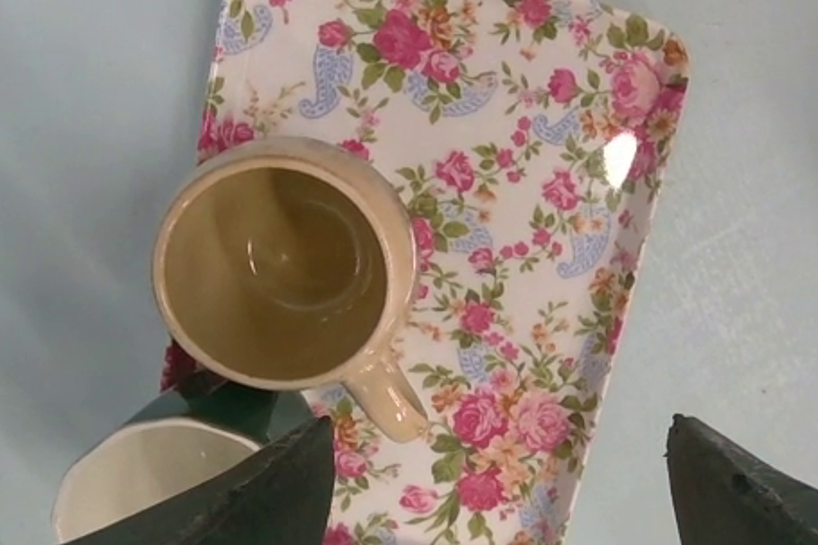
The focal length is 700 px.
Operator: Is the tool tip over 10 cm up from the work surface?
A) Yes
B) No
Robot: A
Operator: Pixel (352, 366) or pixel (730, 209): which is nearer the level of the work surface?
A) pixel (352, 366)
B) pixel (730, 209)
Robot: B
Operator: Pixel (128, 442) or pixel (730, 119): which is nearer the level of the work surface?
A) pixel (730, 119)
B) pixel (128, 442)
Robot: A
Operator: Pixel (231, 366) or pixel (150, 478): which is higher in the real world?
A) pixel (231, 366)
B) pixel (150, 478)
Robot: B
